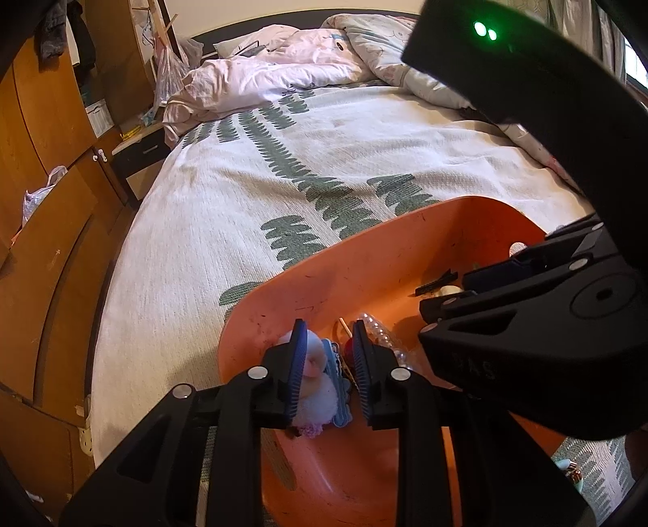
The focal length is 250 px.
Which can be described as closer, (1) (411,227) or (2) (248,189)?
(1) (411,227)

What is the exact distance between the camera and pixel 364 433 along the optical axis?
12.3 centimetres

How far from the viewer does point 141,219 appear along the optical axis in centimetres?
32.5

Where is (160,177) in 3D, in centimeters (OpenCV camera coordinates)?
(-36.7, -19.3, 44.8)

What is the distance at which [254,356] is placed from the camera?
0.129 metres

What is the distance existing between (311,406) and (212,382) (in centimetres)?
8.1

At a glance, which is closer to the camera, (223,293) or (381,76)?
(223,293)

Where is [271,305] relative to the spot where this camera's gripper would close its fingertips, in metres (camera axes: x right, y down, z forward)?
(-0.030, -0.012, 0.006)

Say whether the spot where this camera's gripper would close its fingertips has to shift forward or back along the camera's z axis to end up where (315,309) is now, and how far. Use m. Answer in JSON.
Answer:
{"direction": "forward", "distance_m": 0.026}

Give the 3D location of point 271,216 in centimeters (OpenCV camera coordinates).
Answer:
(-5.9, -5.3, 26.8)

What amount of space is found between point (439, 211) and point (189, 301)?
20.9cm

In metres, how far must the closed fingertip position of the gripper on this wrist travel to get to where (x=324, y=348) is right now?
0.023

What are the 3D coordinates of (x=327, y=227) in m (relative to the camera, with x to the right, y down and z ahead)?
(0.002, -0.037, 0.248)

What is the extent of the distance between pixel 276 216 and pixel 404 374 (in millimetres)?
228

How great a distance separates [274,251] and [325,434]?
0.531ft

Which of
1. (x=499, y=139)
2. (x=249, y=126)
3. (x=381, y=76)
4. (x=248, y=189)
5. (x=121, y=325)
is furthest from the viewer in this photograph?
(x=381, y=76)

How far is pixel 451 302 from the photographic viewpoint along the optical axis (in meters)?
0.097

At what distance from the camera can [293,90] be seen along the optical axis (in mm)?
619

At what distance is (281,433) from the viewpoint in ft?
0.361

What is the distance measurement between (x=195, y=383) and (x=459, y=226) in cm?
22.3

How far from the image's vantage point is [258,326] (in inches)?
5.33

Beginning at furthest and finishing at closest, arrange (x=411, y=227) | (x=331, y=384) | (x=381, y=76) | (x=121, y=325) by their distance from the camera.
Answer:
(x=381, y=76) → (x=121, y=325) → (x=411, y=227) → (x=331, y=384)

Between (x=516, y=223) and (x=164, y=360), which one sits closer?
(x=516, y=223)

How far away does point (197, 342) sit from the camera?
0.168 metres

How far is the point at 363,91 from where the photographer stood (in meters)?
0.558

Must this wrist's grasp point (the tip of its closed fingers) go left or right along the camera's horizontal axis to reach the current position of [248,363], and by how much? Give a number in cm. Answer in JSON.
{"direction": "left", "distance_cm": 4.0}

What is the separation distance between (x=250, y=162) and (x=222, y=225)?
15.6cm
